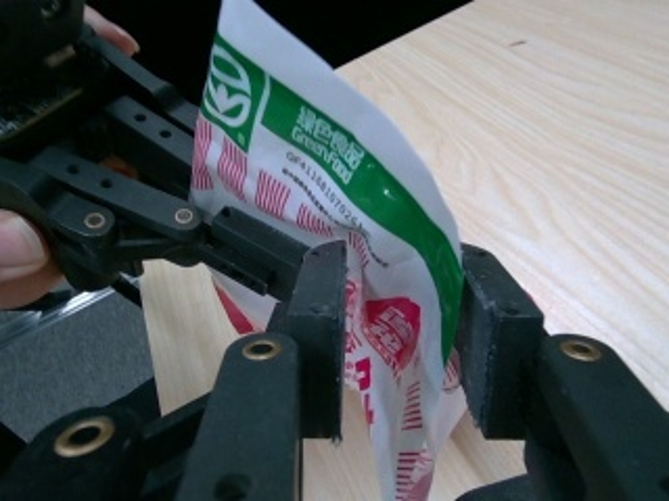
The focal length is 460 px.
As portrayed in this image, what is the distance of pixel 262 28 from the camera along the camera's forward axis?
9.3 cm

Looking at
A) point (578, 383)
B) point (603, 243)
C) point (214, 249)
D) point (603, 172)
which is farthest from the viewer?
point (603, 172)

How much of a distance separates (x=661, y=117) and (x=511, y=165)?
0.345ft

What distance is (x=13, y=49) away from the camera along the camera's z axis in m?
0.130

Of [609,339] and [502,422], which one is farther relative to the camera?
[609,339]

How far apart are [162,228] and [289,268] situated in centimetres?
3.8

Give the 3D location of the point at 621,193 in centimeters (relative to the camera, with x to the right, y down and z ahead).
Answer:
(17.4, -3.5, 26.5)

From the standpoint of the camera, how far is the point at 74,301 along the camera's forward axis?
4.371ft

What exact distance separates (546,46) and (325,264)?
392 mm

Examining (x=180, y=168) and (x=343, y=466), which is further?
(x=343, y=466)

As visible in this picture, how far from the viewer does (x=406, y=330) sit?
0.114 metres

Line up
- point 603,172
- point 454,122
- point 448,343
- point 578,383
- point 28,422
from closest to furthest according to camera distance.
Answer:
point 578,383 < point 448,343 < point 603,172 < point 454,122 < point 28,422

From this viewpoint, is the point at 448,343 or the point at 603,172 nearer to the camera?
the point at 448,343

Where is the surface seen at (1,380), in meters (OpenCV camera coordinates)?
(-0.865, 0.340, 1.216)

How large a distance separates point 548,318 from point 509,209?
82 millimetres

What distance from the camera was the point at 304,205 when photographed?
0.372 ft

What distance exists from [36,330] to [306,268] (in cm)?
148.0

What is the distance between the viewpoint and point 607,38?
36.9 centimetres

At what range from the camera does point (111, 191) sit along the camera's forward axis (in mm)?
133

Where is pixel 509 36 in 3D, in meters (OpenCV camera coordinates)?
(0.163, -0.201, 0.415)

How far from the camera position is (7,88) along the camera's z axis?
13.8cm

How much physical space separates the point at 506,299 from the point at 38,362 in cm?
142.4

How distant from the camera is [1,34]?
0.404 feet
